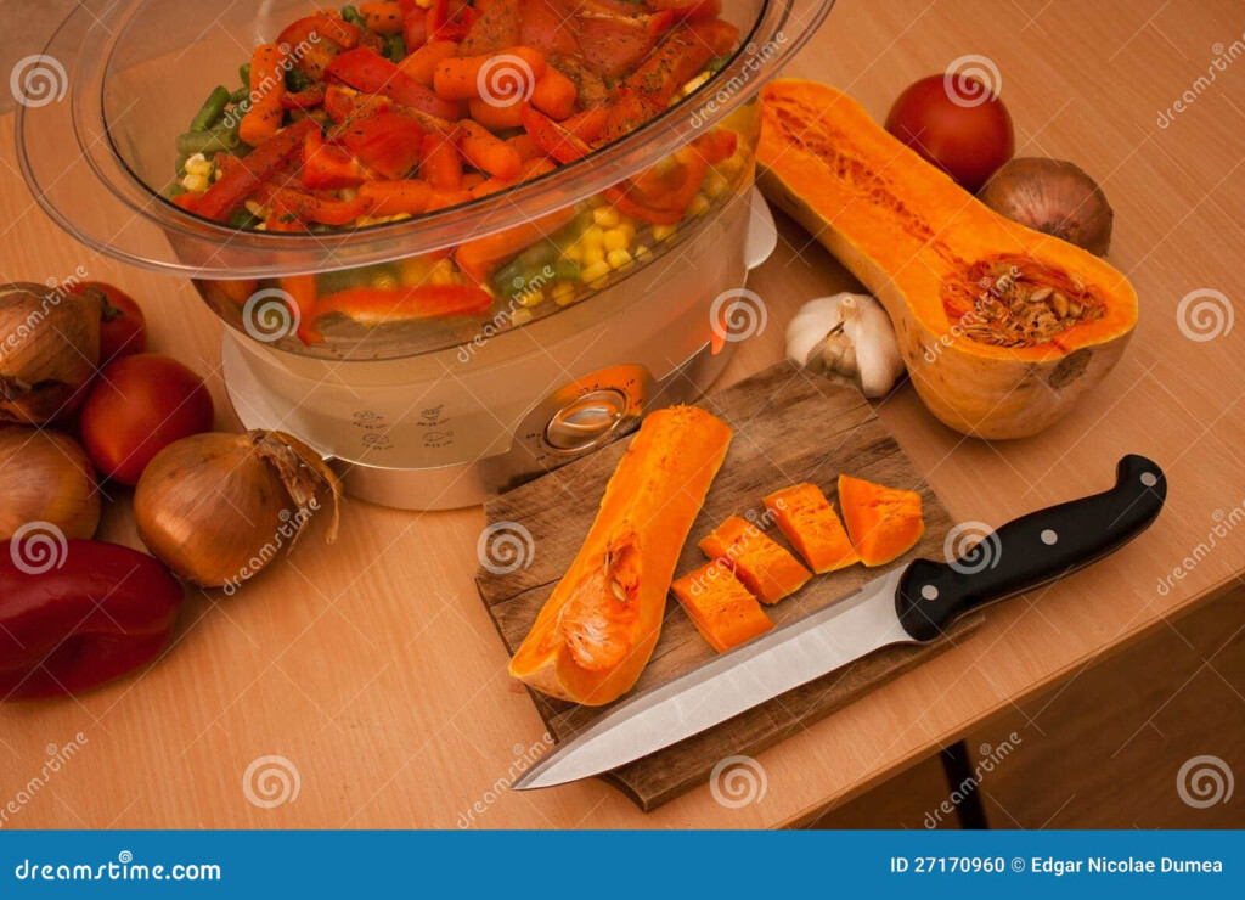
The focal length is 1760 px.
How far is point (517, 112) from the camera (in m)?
0.767
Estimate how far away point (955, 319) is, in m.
0.831
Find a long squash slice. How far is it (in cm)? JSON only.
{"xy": [625, 563], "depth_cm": 78.6}
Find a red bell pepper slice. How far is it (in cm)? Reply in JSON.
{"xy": [405, 303], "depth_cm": 75.2}
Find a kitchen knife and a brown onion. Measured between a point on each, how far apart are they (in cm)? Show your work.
Kitchen knife: at (863, 625), depth ≈ 78.1 cm
Brown onion: at (229, 504), depth ≈ 80.9 cm
Offset in the image plane ≈ 29.2 cm
Depth offset = 80.9 - 78.1 = 2.8 cm
Straight-line distance = √(offset in the image plane² + depth offset²) = √(29.2² + 2.8²) = 29.3 cm
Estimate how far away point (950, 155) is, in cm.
91.7
